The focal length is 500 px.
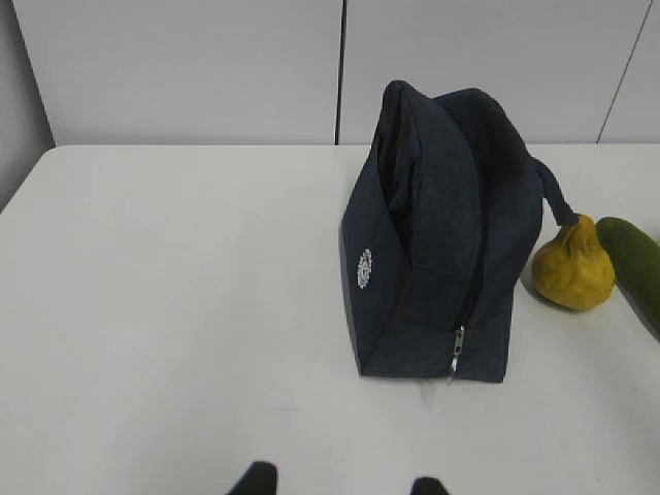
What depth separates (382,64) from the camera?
569 millimetres

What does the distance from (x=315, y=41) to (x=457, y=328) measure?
1.147 ft

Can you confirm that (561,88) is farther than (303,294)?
Yes

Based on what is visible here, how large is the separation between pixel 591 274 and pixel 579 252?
0.020 metres

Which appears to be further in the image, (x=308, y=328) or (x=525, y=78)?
(x=525, y=78)

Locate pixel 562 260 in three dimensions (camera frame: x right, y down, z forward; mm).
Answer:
(184, 21, 409)

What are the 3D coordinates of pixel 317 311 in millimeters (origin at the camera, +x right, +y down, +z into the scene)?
(-13, 64, 416)

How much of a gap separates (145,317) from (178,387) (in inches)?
2.79

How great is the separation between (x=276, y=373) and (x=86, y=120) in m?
0.389

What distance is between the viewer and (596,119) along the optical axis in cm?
64.4

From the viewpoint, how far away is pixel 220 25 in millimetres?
521

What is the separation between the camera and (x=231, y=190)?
0.516 m

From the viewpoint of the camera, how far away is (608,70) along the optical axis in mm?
603

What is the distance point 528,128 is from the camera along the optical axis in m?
0.641

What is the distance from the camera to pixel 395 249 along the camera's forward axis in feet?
1.118

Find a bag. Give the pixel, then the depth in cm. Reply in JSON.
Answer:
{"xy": [443, 237], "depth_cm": 30.9}

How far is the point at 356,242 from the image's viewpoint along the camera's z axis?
0.400 m
